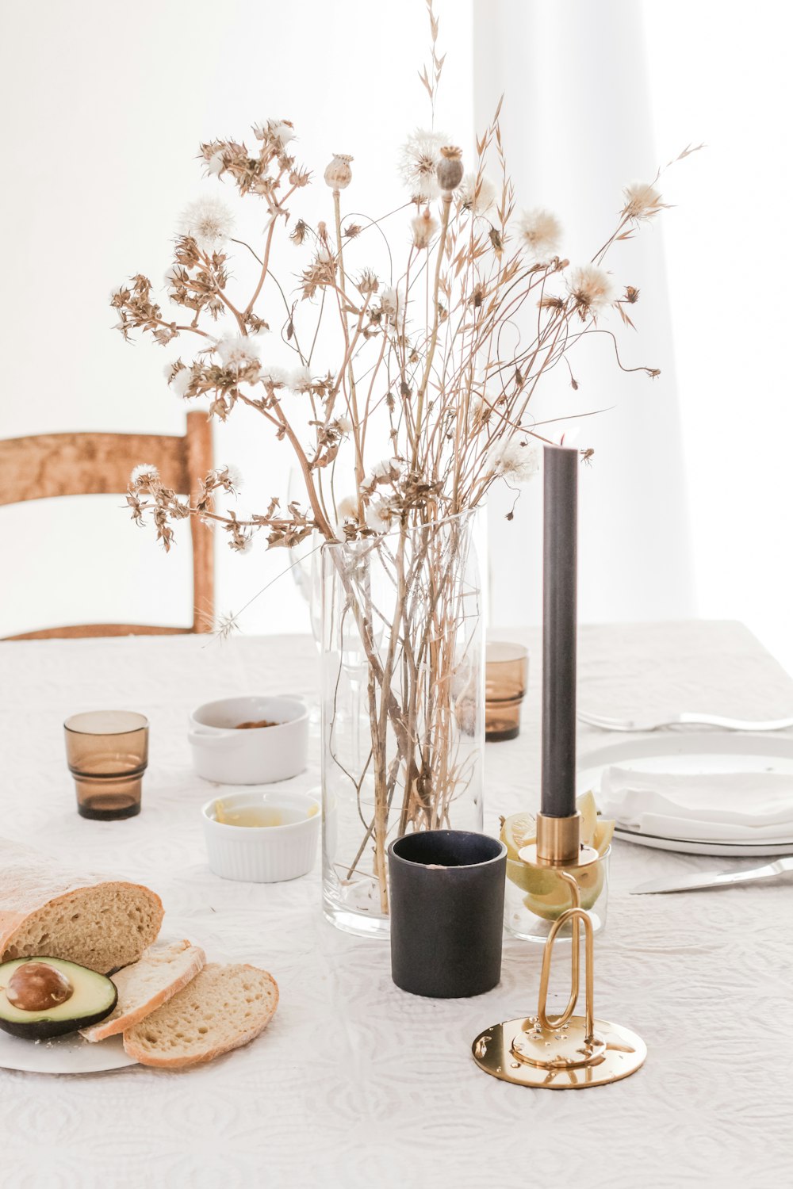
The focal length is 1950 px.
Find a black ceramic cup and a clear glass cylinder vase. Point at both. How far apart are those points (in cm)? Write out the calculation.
Black ceramic cup: pixel (446, 912), depth ≈ 121.1 cm
Clear glass cylinder vase: pixel (397, 705), depth ≈ 130.5 cm
Difference in the image plane ≈ 12.7 cm
Depth difference = 130.5 − 121.1 = 9.4 cm
Distance = √(difference in the image plane² + depth difference²) = √(12.7² + 9.4²) = 15.8 cm
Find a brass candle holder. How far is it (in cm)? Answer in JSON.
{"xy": [562, 1034], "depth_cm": 117.3}
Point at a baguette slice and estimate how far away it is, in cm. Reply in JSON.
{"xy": [206, 1018], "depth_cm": 119.0}
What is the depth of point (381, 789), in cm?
131.4
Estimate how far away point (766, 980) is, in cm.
125.8
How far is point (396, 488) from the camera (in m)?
1.232
